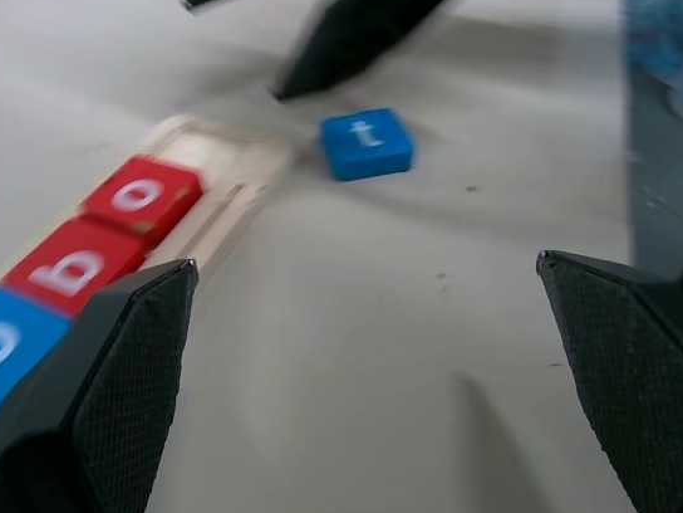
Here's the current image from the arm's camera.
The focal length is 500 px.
What's the camera depth reading for the spot at pixel 526,110? [millimeters] Roughly is fine.
Answer:
219
Depth check: is the spot at pixel 596,81 in front of the spot at pixel 118,213 from the camera's point of view?
Answer:
No
Let me know the depth of the spot at pixel 88,204. [millimeters] Roughly is fine.
Answer:
161
Could you figure out which of the spot at pixel 344,20 and the spot at pixel 433,254 is farther away?
Answer:
spot at pixel 344,20
Give me the range from the camera to the spot at pixel 432,204. [millimeters] Roughly is fine.
Answer:
177
I need the actual distance from the spot at pixel 344,20 to the spot at pixel 526,110, not the on-screen one. [millimeters] Roughly is fine.
Answer:
89
